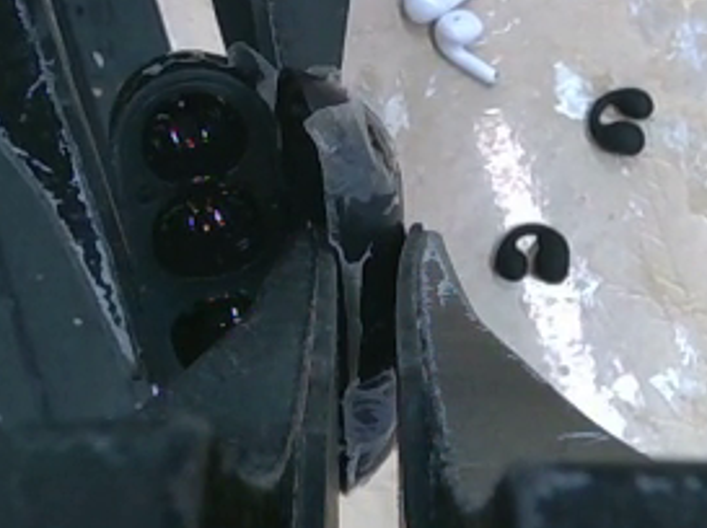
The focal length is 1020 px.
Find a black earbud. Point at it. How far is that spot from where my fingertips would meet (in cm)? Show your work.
Where the fingertips would meet: at (370, 249), depth: about 14.9 cm
Black earbud: at (547, 265), depth: about 37.6 cm
Ahead = object depth - fingertip depth = 37.6 - 14.9 = 22.7 cm
Right of the fingertips: about 6.3 cm
Down from the fingertips: about 3.3 cm
Total distance = sqrt(ahead^2 + right^2 + down^2) = sqrt(22.7^2 + 6.3^2 + 3.3^2) = 23.8 cm
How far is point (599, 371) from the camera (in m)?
0.38
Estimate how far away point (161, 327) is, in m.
0.16
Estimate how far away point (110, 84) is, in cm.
38.8
